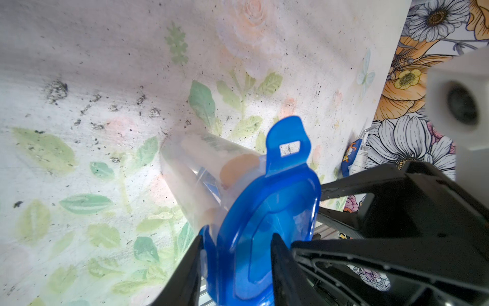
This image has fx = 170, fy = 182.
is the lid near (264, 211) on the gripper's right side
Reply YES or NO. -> YES
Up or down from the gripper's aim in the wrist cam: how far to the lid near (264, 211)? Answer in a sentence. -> In the wrist camera image, the vertical offset of the lid near (264, 211) from the gripper's pointing line is 0.019 meters up.
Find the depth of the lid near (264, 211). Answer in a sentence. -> In this image, the depth of the lid near (264, 211) is roughly 0.091 meters.
